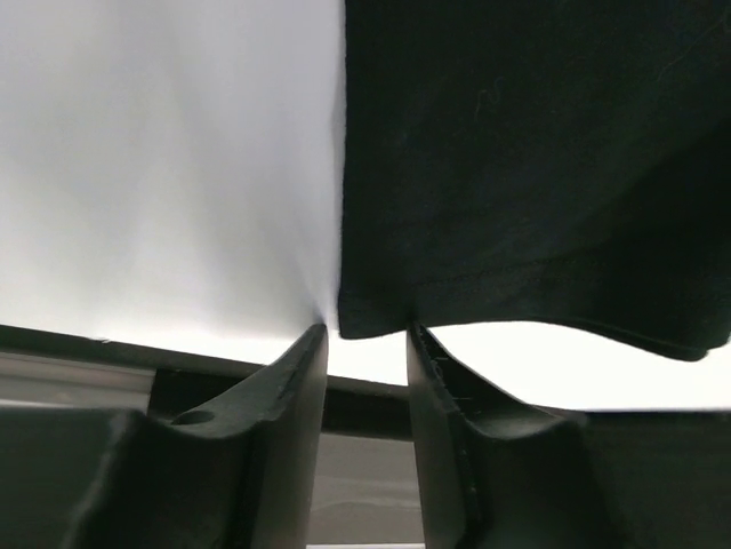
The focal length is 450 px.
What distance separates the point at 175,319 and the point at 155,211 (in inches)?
1.57

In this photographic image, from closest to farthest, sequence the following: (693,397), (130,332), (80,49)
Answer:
(80,49) → (130,332) → (693,397)

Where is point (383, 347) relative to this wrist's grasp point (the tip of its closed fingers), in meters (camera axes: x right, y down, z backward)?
(0.007, 0.007, -0.013)

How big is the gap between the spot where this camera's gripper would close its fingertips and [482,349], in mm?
54

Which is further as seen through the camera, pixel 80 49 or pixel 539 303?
pixel 539 303

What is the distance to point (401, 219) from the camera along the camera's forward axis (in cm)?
13.0

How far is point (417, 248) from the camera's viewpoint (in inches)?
5.43

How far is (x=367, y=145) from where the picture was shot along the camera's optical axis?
0.11 metres

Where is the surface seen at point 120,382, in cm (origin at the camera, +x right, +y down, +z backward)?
(-8.7, 3.6, -15.5)

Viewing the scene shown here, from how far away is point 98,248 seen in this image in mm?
115

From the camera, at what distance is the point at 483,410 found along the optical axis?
7.6cm

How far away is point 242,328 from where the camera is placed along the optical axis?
0.472 ft

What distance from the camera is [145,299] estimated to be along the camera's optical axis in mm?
129

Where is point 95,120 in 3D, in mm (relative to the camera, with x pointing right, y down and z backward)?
(-58, -33, -94)

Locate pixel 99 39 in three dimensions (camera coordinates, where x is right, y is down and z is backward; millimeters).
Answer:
(-51, -45, -84)

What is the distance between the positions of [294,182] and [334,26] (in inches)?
1.43

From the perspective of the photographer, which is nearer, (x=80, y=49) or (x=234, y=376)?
(x=80, y=49)

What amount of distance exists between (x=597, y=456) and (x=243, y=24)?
9.2 cm

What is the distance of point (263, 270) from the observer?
0.421ft

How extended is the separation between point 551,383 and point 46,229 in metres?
0.19

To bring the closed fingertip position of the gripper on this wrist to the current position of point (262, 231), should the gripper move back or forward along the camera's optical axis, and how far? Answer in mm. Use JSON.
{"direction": "back", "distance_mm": 30}

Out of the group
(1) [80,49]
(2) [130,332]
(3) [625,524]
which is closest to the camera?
(3) [625,524]

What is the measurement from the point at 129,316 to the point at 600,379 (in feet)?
0.64

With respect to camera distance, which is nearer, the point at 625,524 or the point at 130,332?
the point at 625,524

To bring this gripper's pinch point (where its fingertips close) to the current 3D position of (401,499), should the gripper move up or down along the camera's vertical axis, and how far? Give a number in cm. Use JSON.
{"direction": "down", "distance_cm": 10.5}

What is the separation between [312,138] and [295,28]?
24 mm

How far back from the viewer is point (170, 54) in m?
0.09
